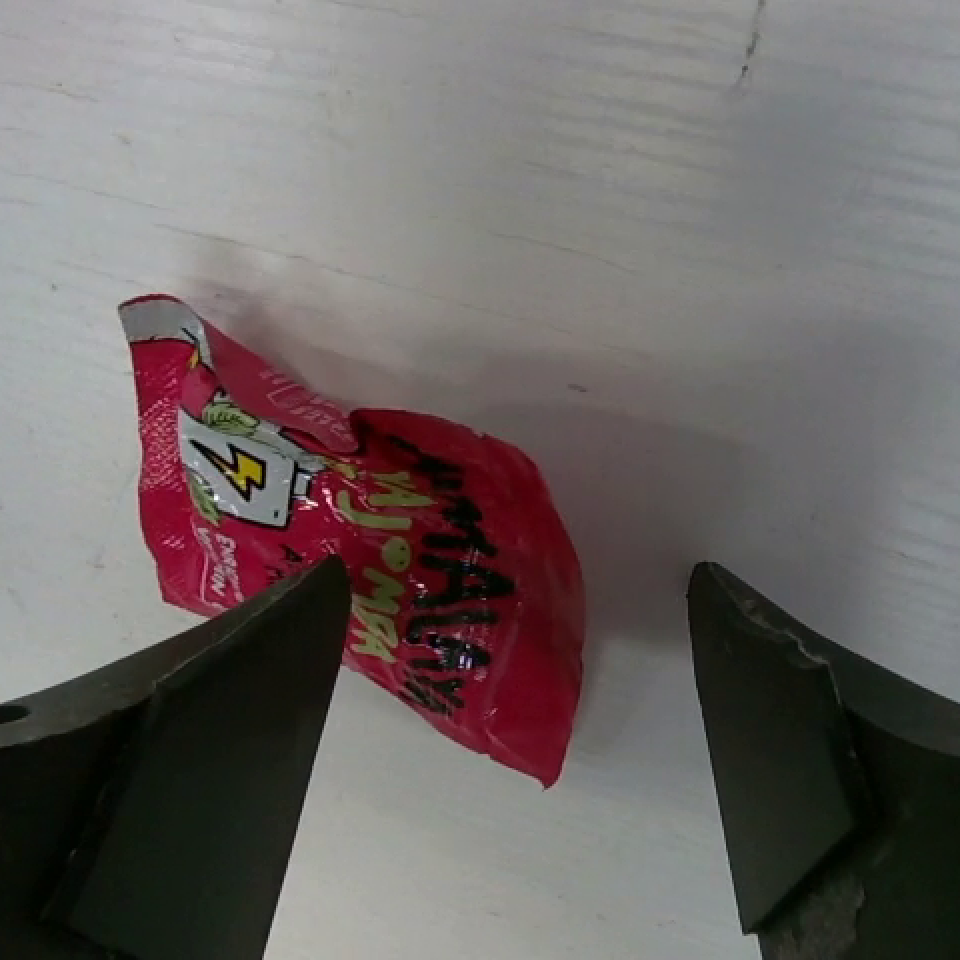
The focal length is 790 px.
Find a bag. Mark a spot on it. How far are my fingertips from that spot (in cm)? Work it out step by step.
Where the fingertips would meet: pixel (517, 579), depth ≈ 14.9 cm
Bag: pixel (267, 481), depth ≈ 14.2 cm
Forward = object depth − fingertip depth = 14.2 − 14.9 = -0.7 cm
Right of the fingertips ≈ -4.5 cm
Down from the fingertips ≈ -1.9 cm
Total distance = √(forward² + right² + down²) = √((-0.7)² + (-4.5)² + (-1.9)²) = 4.9 cm
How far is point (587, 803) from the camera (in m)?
0.177
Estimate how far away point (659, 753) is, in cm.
16.7
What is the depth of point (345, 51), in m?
0.130
